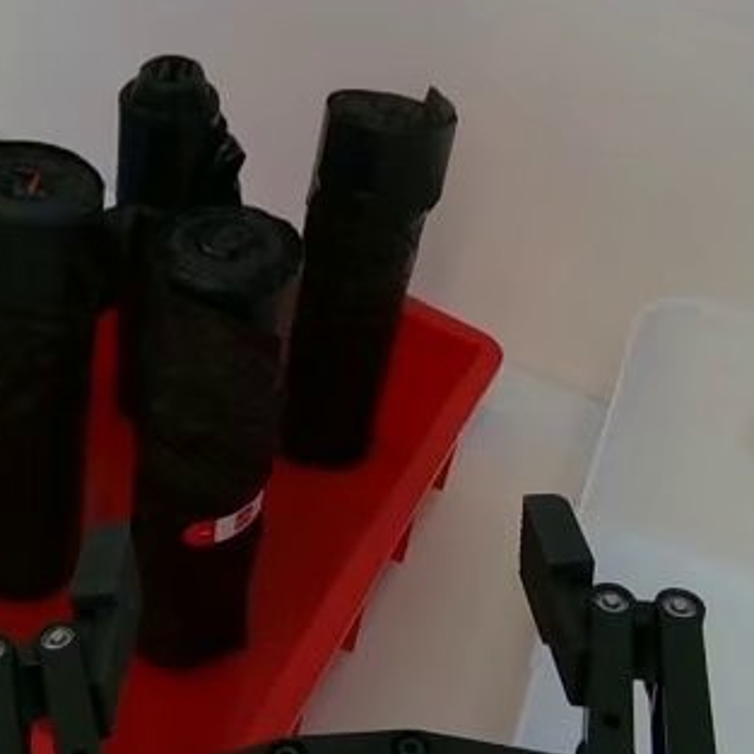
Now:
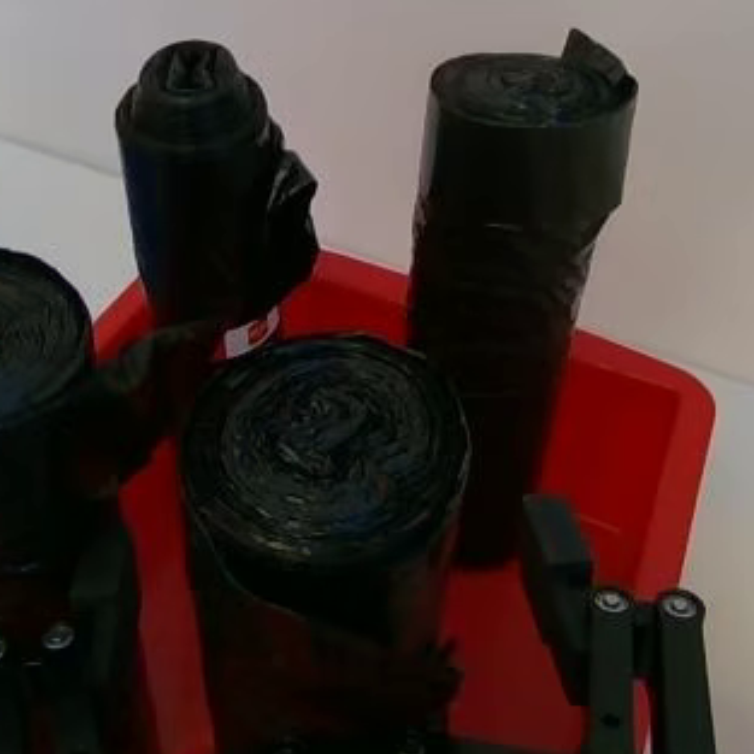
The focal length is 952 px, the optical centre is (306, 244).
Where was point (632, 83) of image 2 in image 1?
[455, 118]
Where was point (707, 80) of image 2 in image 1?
[533, 144]
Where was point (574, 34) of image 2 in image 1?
[431, 91]
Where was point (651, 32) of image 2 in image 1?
[498, 105]
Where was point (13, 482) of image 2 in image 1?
[49, 262]
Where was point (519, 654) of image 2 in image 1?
[349, 525]
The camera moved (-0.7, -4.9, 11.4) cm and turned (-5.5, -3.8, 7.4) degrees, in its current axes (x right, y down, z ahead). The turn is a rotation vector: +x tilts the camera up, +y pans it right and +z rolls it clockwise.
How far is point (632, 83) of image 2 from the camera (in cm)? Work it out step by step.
In image 1: (455, 118)
Lens distortion: small
Corrected for the turn = (455, 118) rotated by (5.5, 3.8, -7.4) degrees = (500, -1)
Shift in x = 500 − 632 = -132 px
Pixels from centre = 500 − 306 = 194 px
Depth = (focal length × move right − pixels from centre × move ahead) ÷ shift = (952 × (-0.7) − 194 × 11.4) ÷ (-132) = (-666.4 − 2211.6) ÷ (-132) = -2878 ÷ (-132) = 21.8 cm
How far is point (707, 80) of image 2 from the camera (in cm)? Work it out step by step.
In image 1: (533, 144)
Lens distortion: small
Corrected for the turn = (533, 144) rotated by (5.5, 3.8, -7.4) degrees = (584, 14)
Shift in x = 584 − 707 = -123 px
Pixels from centre = 584 − 306 = 278 px
Depth = (focal length × move right − pixels from centre × move ahead) ÷ shift = (952 × (-0.7) − 278 × 11.4) ÷ (-123) = (-666.4 − 3169.2) ÷ (-123) = -3835.6 ÷ (-123) = 31.2 cm
